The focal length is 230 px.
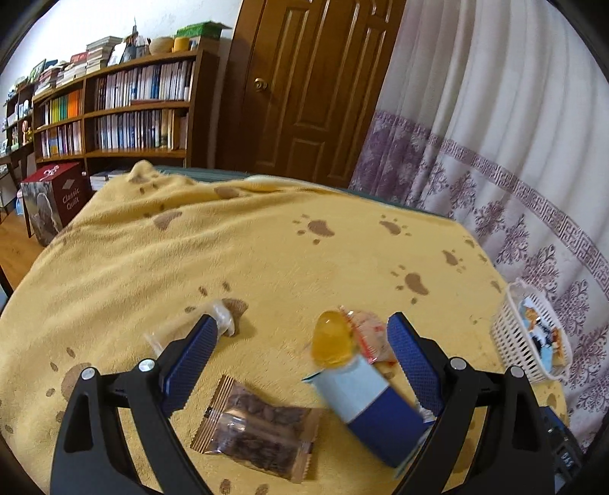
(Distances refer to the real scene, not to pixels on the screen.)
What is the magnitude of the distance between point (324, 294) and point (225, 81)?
125.5 centimetres

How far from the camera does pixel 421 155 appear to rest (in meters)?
0.800

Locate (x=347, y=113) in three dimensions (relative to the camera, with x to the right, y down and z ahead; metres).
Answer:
(0.243, -0.737, 1.086)

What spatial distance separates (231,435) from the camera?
0.378ft

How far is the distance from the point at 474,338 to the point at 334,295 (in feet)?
0.691

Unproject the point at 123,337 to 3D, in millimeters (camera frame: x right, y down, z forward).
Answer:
(-155, 75, 148)

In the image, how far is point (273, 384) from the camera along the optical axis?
16.7cm

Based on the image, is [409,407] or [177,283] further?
[177,283]

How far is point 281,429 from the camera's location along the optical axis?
12.7 cm

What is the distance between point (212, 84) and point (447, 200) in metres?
1.195

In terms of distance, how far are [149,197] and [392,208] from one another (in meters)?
0.457

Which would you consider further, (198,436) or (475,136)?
(475,136)

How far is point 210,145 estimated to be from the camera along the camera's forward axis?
1.157 metres

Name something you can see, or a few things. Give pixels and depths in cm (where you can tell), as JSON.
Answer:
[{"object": "red-and-white wrapped snack", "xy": [371, 335], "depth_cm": 17.8}, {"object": "paw-print blanket", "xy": [267, 248], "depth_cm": 29.1}, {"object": "orange jelly cup", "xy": [331, 339], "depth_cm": 17.2}, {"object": "red box", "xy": [57, 202]}, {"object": "clear-wrapped stick", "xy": [225, 320]}, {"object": "brown snack packet", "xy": [259, 434], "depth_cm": 11.9}]

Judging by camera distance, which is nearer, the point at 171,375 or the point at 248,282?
the point at 171,375

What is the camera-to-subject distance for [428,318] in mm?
254

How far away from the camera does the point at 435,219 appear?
1.555ft

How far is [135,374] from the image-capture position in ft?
0.187
